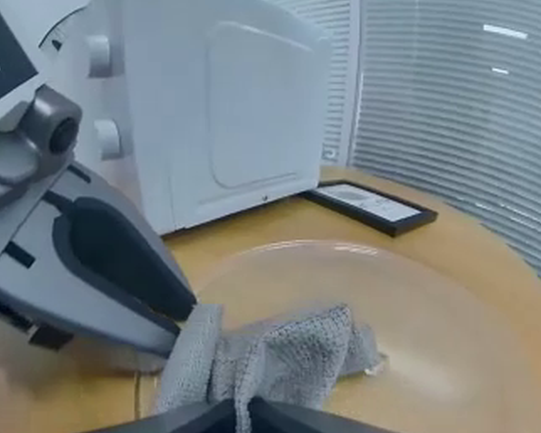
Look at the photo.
Query: What is the true 3D distance from the fabric at pixel (276, 351) to the point at (118, 62)? Tell me briefly.
Result: Approximately 231 mm.
Query: Could you estimate how far the point at (84, 193) is from the camera? Tell me briefly.
Result: Somewhere near 113 mm.
Query: Find the distance between the fabric at pixel (276, 351) and the camera. Tell me briefly.
Result: Looks like 96 mm.
